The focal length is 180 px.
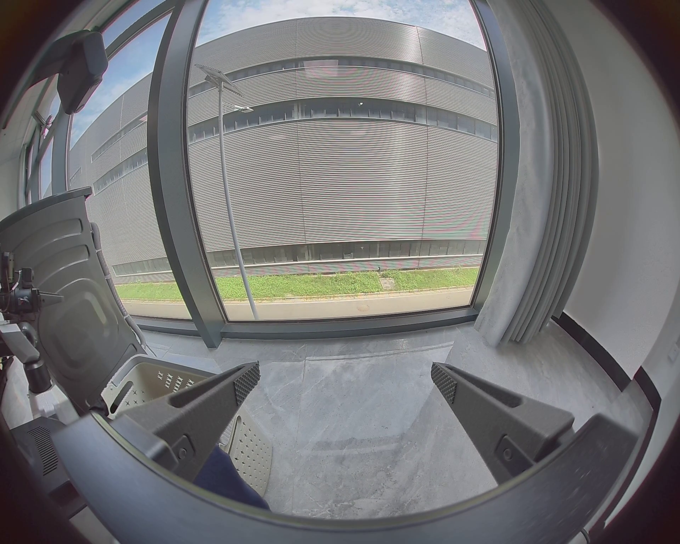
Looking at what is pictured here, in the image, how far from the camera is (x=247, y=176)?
0.639 meters

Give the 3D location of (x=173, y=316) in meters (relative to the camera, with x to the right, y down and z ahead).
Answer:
(-1.066, 0.288, 0.907)

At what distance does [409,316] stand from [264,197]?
91.6 cm

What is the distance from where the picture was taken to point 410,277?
88.7 centimetres

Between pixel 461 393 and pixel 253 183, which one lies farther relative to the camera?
pixel 253 183

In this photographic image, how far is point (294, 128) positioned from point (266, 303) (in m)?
0.801

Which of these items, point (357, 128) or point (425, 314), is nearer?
point (357, 128)

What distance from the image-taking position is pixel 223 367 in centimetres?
69.9

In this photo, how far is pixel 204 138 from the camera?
54.5 centimetres

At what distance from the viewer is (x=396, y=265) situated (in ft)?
2.797

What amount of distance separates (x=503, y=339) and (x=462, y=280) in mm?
385

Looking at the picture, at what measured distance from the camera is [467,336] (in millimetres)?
822

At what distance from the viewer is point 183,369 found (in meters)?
0.320

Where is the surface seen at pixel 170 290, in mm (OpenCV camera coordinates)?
(-985, 112, 833)

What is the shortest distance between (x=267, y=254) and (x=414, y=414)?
86.0 centimetres

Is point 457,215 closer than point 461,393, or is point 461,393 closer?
point 461,393

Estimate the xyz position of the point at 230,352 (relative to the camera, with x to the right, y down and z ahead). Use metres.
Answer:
(-0.540, 0.399, 0.780)

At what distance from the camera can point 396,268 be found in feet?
2.820

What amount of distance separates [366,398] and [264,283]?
667 millimetres

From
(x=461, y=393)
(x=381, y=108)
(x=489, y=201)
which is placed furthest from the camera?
(x=489, y=201)

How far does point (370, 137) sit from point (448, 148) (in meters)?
0.351

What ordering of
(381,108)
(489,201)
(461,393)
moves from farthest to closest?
(489,201)
(381,108)
(461,393)

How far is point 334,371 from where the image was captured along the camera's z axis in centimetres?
71.3
